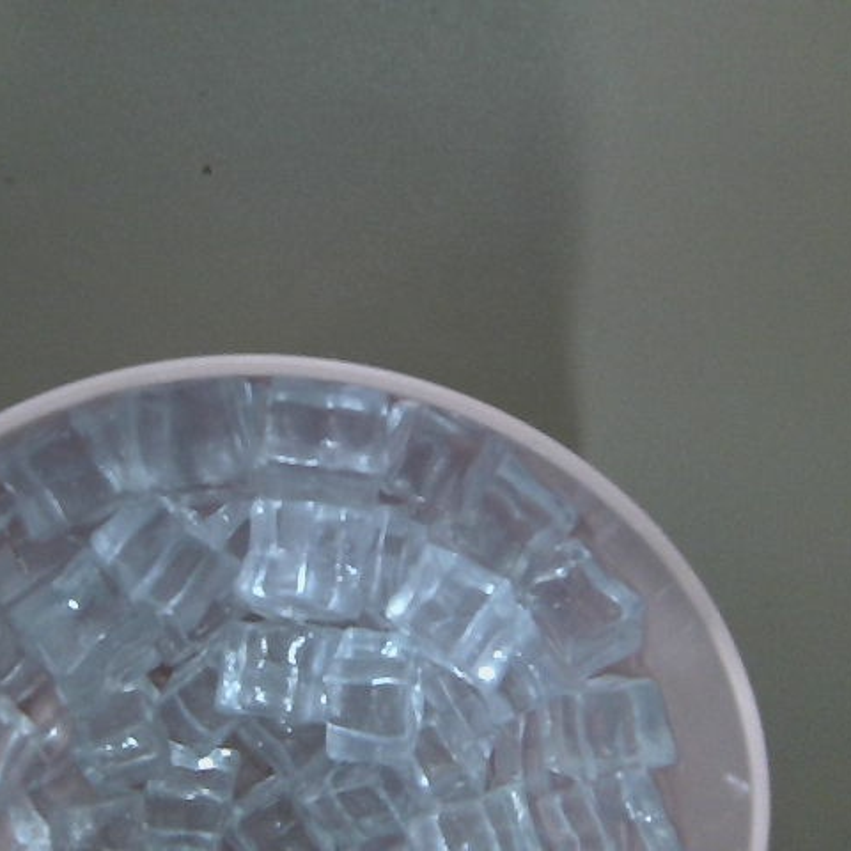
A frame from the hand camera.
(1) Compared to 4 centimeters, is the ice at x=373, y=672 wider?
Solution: nope
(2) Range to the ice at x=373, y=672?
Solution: The ice at x=373, y=672 sits about 20 centimeters away.
